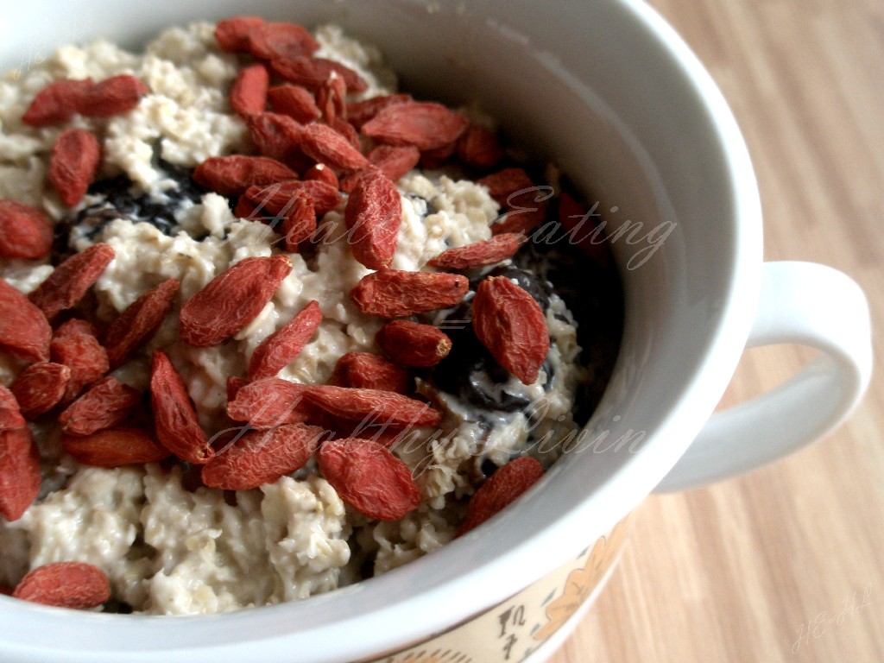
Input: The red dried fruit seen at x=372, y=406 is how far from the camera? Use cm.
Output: 15.9 cm
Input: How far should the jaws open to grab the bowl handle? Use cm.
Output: 1.6 cm
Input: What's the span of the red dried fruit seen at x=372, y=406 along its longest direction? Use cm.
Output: 1.8 cm
